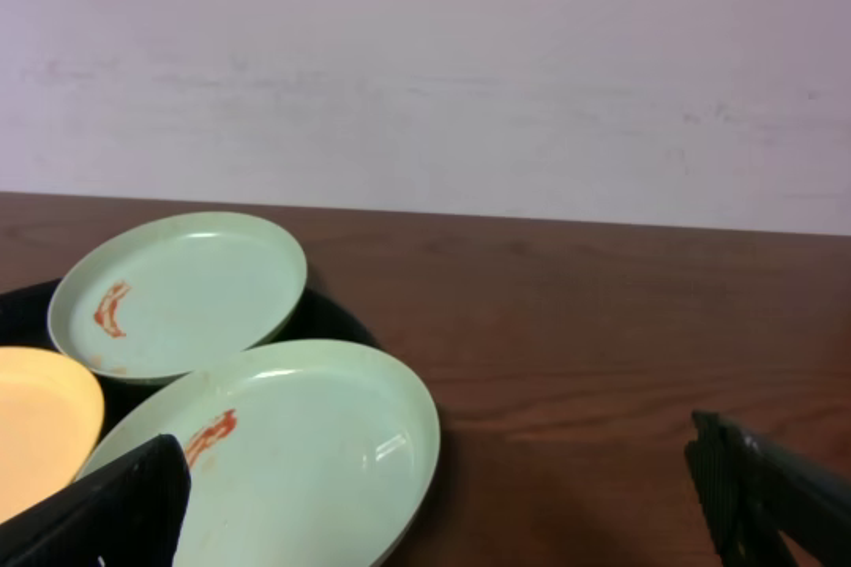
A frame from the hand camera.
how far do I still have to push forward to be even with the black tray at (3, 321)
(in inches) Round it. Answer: 10 inches.
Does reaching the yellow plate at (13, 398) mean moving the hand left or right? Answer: Left.
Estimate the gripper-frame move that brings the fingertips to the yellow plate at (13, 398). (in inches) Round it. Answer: Left 10 inches / down 5 inches / forward 7 inches.
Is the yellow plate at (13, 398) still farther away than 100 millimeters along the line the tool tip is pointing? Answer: Yes.
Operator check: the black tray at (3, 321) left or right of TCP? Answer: Left.
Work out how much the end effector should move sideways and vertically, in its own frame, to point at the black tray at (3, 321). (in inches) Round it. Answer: Left 13 inches / down 5 inches.
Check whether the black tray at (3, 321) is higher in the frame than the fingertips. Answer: Yes.
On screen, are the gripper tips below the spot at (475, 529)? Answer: No.
